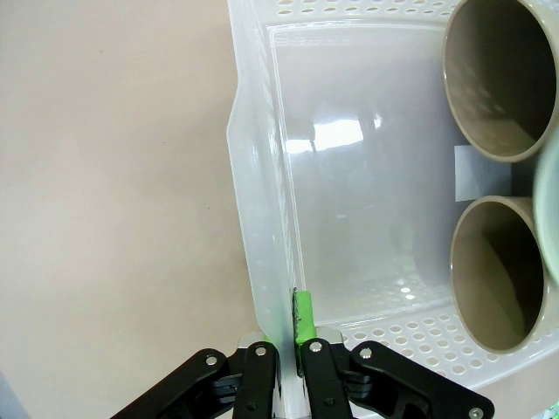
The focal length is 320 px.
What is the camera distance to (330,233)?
0.198 m

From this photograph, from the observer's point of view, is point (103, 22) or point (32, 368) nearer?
point (103, 22)

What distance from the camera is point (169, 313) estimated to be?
0.224 meters

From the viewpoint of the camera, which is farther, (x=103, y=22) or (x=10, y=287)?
(x=10, y=287)

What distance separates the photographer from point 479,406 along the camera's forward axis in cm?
6.4

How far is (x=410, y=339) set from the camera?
177 mm

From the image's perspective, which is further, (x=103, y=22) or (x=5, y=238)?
(x=5, y=238)

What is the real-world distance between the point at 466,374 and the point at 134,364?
0.261m

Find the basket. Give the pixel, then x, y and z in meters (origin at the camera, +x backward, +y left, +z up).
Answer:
(349, 174), at (-0.190, -0.043, 0.024)

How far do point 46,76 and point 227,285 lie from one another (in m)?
0.221

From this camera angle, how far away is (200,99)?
0.187 metres

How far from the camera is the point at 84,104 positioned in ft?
0.627

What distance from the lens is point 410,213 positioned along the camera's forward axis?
0.193 metres

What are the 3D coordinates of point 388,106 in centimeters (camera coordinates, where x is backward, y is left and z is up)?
(-17.9, -6.7, 6.6)

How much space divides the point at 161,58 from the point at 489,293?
0.259m

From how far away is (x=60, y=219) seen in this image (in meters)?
0.214

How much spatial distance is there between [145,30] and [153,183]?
0.355 feet

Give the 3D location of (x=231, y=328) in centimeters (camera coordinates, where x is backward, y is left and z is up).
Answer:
(-22.2, 3.5, -8.5)
